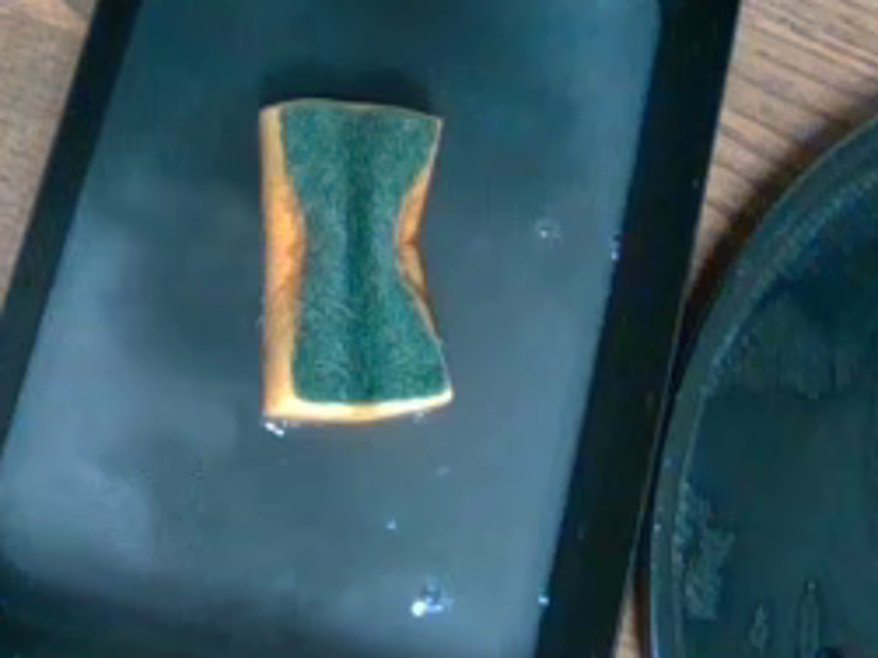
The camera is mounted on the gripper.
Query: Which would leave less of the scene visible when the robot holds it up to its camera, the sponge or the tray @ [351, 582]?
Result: The tray
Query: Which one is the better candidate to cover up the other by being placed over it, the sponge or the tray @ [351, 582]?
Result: The tray
